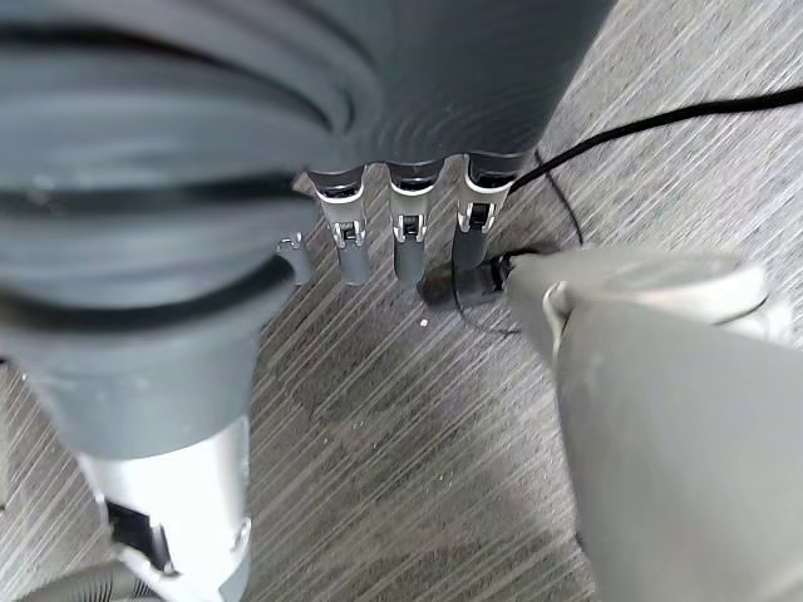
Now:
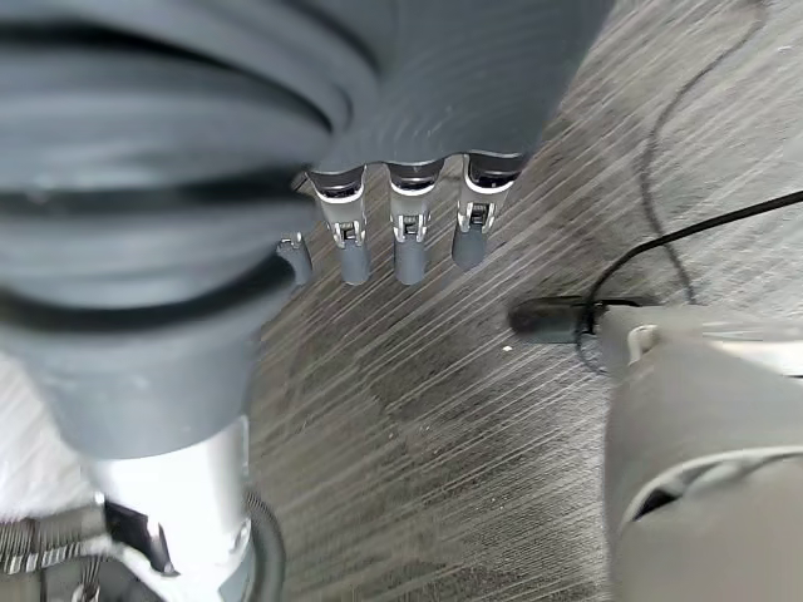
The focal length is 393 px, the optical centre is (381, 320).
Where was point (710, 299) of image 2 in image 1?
[605, 234]
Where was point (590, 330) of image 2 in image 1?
[498, 287]
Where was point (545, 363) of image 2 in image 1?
[462, 330]
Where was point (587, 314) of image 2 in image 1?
[493, 271]
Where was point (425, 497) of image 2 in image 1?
[375, 494]
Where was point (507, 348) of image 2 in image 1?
[423, 322]
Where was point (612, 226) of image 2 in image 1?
hidden
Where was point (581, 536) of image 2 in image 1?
[528, 490]
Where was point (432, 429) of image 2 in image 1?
[366, 424]
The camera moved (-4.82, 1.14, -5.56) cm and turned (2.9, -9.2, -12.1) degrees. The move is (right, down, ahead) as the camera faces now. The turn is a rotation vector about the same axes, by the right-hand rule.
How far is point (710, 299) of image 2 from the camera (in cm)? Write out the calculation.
In image 1: (605, 234)
Lens distortion: small
Without the rotation = (605, 234) rotated by (-2.9, 9.2, 12.1) degrees = (709, 307)
Parallax in y = 307 − 299 = 8 px, too small to triangulate
Depth by eye ≈ 50.4 cm
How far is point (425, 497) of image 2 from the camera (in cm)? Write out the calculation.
In image 1: (375, 494)
Lens distortion: small
Without the rotation = (375, 494) rotated by (-2.9, 9.2, 12.1) degrees = (399, 520)
Parallax in x = 399 − 425 = -26 px
Pixels from centre = 399 − 381 = 18 px
Depth = (focal length × move right − pixels from centre × move ahead) / parallax = (393 × (-4.82) − 18 × (-5.56)) / (-26) = (-1894.26 − (-100.08)) / (-26) = -1794.18 / (-26) = 69.0 cm
